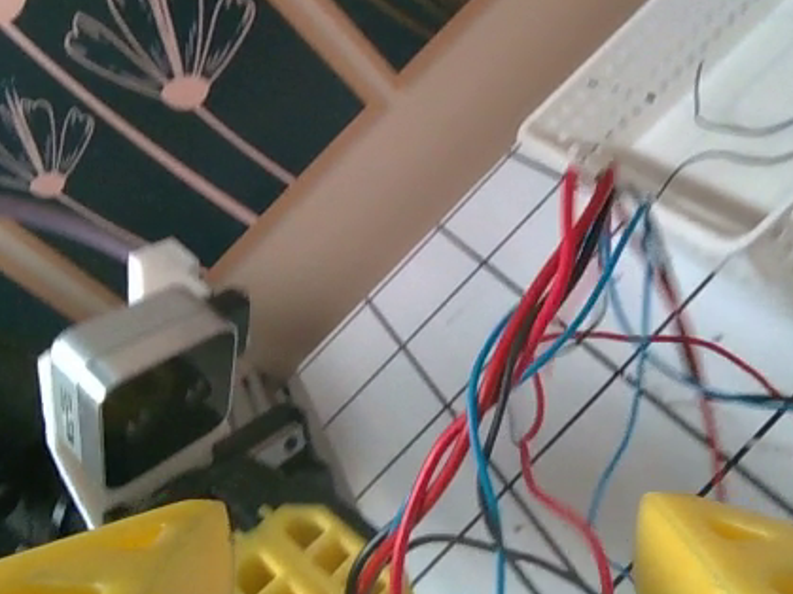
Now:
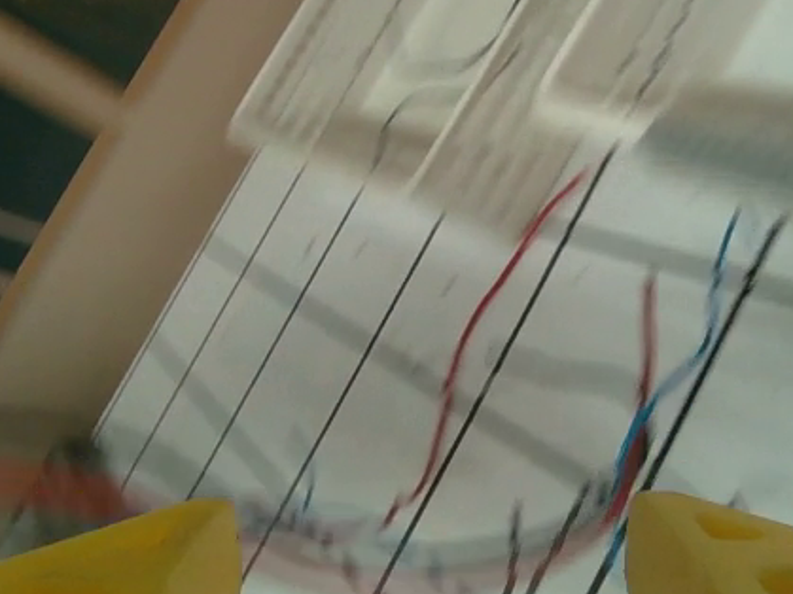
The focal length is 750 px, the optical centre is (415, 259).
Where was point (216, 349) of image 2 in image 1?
[439, 330]
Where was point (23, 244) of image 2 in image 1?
[278, 189]
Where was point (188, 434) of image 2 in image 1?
[400, 401]
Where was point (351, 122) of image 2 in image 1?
[620, 155]
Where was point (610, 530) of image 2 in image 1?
out of view
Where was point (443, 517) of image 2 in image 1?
hidden
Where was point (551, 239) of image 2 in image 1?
out of view
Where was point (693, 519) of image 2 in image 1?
on the gripper
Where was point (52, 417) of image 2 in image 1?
[256, 346]
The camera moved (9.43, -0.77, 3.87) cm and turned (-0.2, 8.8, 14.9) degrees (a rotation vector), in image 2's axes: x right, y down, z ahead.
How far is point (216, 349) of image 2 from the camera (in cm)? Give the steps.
Match in image 1: (439, 330)
Lens distortion: small
With the camera's turn undone = (439, 330) rotated by (0.2, -8.8, -14.9) degrees = (342, 334)
Disparity in x = 342 - 216 = 126 px
Pixels from centre = 342 - 415 = -73 px
Depth = (focal length · move right - pixels from centre · move ahead) / disparity = (750 · 9.43 - (-73) · 3.87) / 126 = (7072.5 - (-282.51)) / 126 = 7355.01 / 126 = 58.4 cm
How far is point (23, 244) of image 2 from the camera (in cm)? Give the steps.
Match in image 1: (278, 189)
Lens distortion: small
With the camera's turn undone = (278, 189) rotated by (0.2, -8.8, -14.9) degrees = (141, 238)
Disparity in x = 141 - 23 = 118 px
Pixels from centre = 141 - 415 = -274 px
Depth = (focal length · move right - pixels from centre · move ahead) / disparity = (750 · 9.43 - (-274) · 3.87) / 118 = (7072.5 - (-1060.38)) / 118 = 8132.88 / 118 = 68.9 cm
